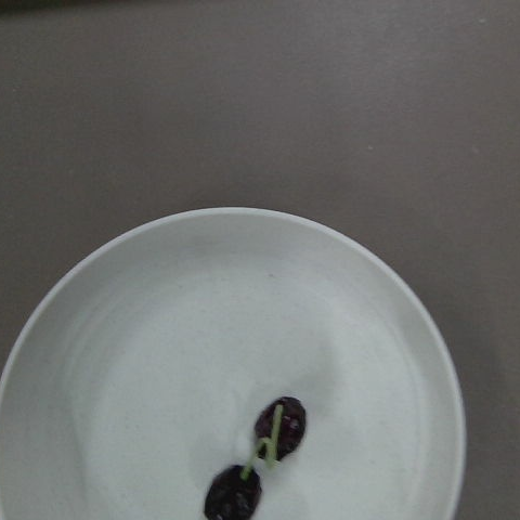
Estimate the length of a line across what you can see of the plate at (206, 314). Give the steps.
Physical span ≈ 18.4 cm
Edges: (8, 363), (451, 363)
Apparent span = 451 − 8 = 443 px
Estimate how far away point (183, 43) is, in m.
0.253
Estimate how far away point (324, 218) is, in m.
0.247
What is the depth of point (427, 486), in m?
0.221
